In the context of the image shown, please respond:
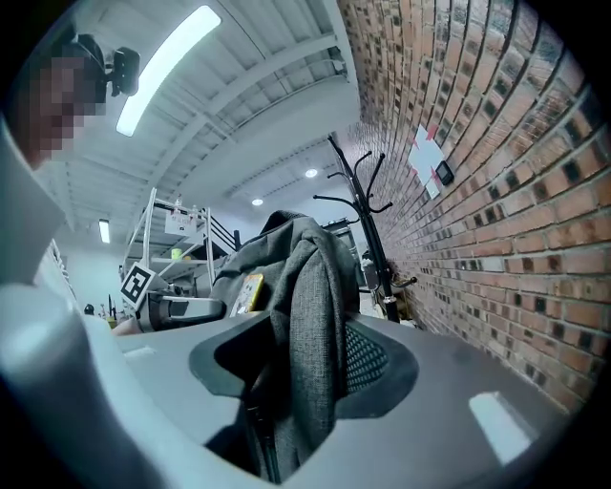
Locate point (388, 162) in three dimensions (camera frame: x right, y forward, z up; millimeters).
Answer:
(720, 1073, 704)

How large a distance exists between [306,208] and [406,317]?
525.3 centimetres

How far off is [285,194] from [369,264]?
5.13 metres

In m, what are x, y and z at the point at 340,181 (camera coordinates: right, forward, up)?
(1.499, 5.934, 2.665)

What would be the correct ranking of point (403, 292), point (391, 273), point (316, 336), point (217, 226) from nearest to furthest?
point (316, 336)
point (403, 292)
point (391, 273)
point (217, 226)

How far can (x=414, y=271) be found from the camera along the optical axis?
4.066 feet

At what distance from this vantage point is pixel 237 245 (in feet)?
15.61

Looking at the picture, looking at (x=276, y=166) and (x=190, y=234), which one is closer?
(x=190, y=234)

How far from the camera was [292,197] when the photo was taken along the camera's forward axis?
6.22 m

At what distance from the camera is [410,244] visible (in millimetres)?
1209

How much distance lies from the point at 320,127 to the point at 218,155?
1.22 m

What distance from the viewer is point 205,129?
1197 mm

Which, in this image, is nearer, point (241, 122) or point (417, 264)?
point (417, 264)

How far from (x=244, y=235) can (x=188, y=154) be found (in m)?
4.25

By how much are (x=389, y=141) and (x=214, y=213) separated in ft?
16.53

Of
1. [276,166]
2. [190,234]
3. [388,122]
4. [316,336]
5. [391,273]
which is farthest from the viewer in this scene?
[276,166]

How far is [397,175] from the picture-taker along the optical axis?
0.99 m

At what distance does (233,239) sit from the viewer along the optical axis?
4.83 m

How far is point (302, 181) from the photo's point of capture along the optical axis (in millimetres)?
6180

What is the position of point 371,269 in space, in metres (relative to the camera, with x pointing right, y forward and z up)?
(1.134, 2.340, -0.461)

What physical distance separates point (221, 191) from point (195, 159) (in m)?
0.59

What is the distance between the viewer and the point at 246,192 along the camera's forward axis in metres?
6.04
